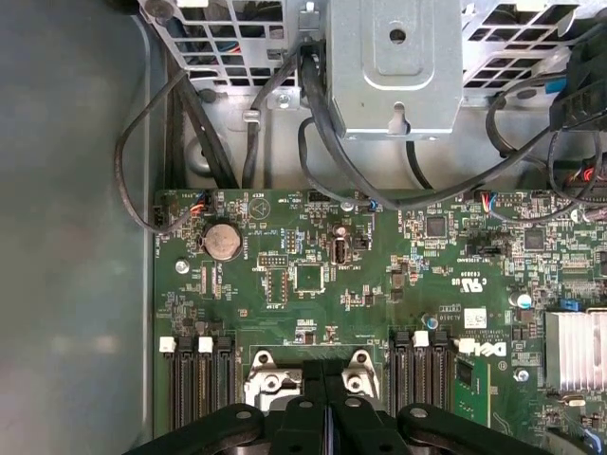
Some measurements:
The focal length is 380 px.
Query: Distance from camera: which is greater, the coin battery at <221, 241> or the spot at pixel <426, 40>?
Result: coin battery at <221, 241>
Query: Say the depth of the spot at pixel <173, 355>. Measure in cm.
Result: 19.9
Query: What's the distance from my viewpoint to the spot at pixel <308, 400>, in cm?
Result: 11.5
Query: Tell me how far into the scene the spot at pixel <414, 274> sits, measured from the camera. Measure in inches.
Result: 8.5
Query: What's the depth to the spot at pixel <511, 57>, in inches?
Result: 7.4
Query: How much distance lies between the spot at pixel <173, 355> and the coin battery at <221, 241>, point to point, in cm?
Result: 6.6
